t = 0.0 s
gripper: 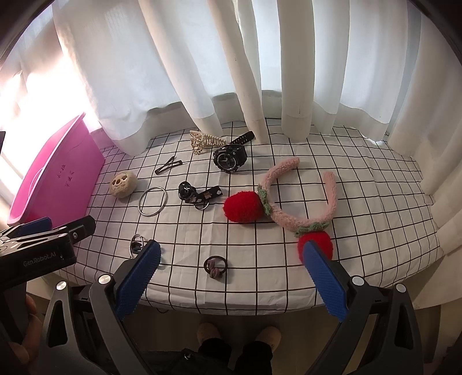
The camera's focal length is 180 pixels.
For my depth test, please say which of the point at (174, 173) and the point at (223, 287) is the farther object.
The point at (174, 173)
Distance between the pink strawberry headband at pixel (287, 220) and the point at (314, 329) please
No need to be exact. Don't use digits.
Thirty-six inches
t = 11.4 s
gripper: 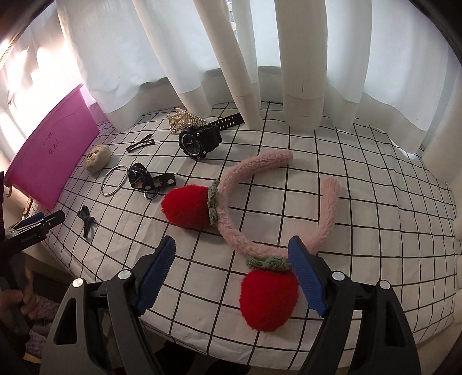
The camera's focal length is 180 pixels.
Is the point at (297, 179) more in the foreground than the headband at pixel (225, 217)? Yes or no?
No
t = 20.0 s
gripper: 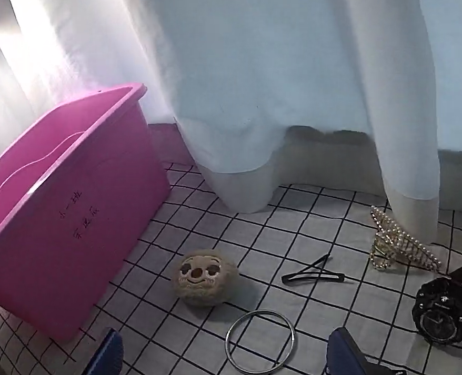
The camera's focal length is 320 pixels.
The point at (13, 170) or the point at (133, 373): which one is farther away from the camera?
The point at (13, 170)
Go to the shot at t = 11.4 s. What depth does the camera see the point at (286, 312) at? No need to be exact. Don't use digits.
Five inches
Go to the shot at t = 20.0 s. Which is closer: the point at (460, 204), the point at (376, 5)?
The point at (376, 5)
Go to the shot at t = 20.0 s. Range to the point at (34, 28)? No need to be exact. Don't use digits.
Sixteen inches
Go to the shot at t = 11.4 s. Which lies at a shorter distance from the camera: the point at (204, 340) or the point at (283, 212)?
The point at (204, 340)
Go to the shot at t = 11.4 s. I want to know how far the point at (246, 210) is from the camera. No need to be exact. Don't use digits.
Nine inches
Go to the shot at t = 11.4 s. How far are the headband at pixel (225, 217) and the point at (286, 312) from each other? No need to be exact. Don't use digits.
Four inches
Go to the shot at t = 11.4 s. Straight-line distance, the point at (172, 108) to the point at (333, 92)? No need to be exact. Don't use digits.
Fifteen inches
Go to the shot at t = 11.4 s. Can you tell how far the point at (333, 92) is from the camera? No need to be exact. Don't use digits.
Ten inches
